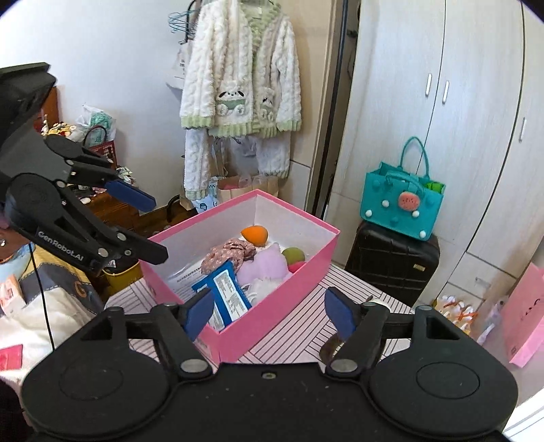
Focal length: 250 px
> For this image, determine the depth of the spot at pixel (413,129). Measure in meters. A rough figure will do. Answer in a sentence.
The spot at pixel (413,129) is at a depth of 0.81 m.
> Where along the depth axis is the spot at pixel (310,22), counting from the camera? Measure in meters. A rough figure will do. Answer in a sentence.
Relative to the camera, the spot at pixel (310,22) sits at a depth of 0.88 m.
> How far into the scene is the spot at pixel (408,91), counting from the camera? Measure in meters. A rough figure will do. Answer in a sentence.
The distance from the camera to the spot at pixel (408,91) is 0.75 m.
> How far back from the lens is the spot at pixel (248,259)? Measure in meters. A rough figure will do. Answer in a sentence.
The distance between the lens and the spot at pixel (248,259) is 0.48 m.
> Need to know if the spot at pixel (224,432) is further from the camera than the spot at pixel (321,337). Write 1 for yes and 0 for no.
0
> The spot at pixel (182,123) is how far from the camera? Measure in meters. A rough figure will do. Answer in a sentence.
In camera coordinates, the spot at pixel (182,123) has a depth of 0.85 m.
